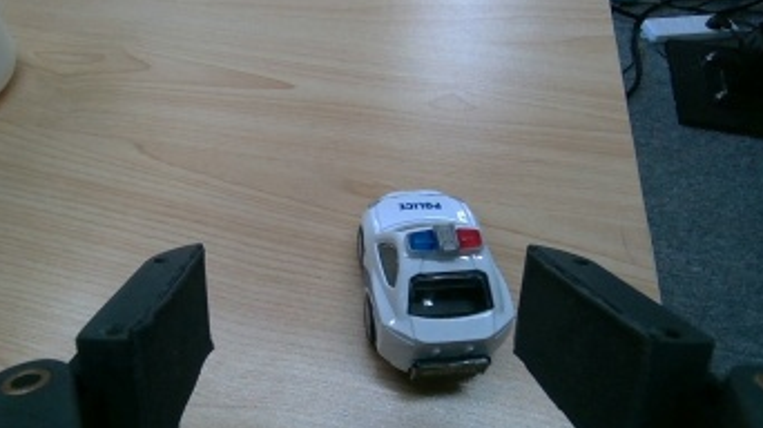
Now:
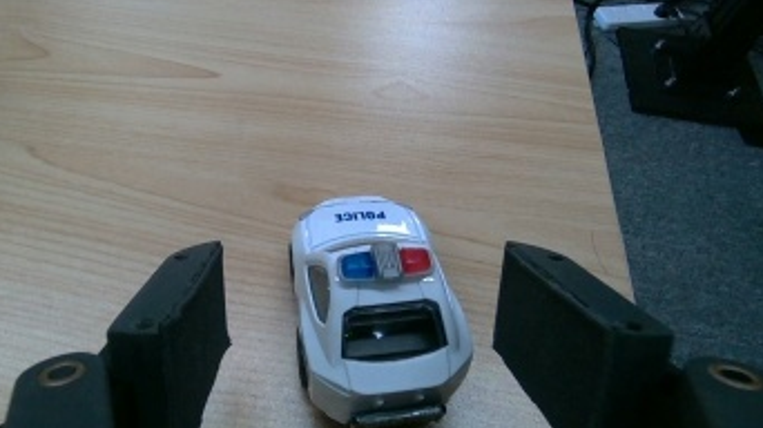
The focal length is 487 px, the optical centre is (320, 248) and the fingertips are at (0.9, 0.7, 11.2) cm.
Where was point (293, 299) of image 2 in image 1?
[360, 273]
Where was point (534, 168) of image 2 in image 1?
[571, 171]
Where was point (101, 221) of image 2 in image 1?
[199, 207]
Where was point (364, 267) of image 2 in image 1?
[428, 242]
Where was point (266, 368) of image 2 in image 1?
[338, 329]
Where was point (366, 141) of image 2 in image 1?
[422, 145]
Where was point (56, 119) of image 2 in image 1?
[159, 121]
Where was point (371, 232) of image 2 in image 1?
[430, 219]
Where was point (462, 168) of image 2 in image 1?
[507, 170]
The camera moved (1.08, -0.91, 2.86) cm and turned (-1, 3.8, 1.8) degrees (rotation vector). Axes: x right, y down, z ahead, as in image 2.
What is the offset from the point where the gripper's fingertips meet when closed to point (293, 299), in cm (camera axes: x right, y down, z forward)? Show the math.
In image 1: (360, 273)
Lens distortion: small
Corrected for the turn = (360, 273) rotated by (1, -3.8, -1.8) degrees = (328, 264)
Parallax in x = 328 − 293 = 35 px
Pixels from centre = 328 − 320 = 8 px
Depth = (focal length × move right − pixels from centre × move ahead) ÷ parallax = (487 × 1.08 − 8 × 2.86) ÷ 35 = (525.96 − 22.88) ÷ 35 = 503.08 ÷ 35 = 14.4 cm
Right of the camera = (x − centre x) × depth ÷ focal length = (293 − 320) × 14.4 ÷ 487 = -0.8 cm
Down from the camera = (y − centre y) × depth ÷ focal length = (299 − 248) × 14.4 ÷ 487 = 1.5 cm
Offset = (right, down, depth) − fingertips = (-0.8, 1.5, 14.4) − (0.9, 0.7, 11.2) = (-1.7, 0.8, 3.2) cm
Between the fingers? no
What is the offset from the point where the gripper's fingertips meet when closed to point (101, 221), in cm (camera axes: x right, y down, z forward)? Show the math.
In image 1: (199, 207)
Lens distortion: small
Corrected for the turn = (199, 207) rotated by (1, -3.8, -1.8) degrees = (162, 202)
Parallax in x = 162 − 101 = 61 px
Pixels from centre = 162 − 320 = -158 px
Depth = (focal length × move right − pixels from centre × move ahead) ÷ parallax = (487 × 1.08 − (-158) × 2.86) ÷ 61 = (525.96 − (-451.88)) ÷ 61 = 977.84 ÷ 61 = 16.0 cm
Right of the camera = (x − centre x) × depth ÷ focal length = (101 − 320) × 16.0 ÷ 487 = -7.2 cm
Down from the camera = (y − centre y) × depth ÷ focal length = (221 − 248) × 16.0 ÷ 487 = -0.9 cm
Offset = (right, down, depth) − fingertips = (-7.2, -0.9, 16.0) − (0.9, 0.7, 11.2) = (-8.1, -1.6, 4.8) cm
Between the fingers? no
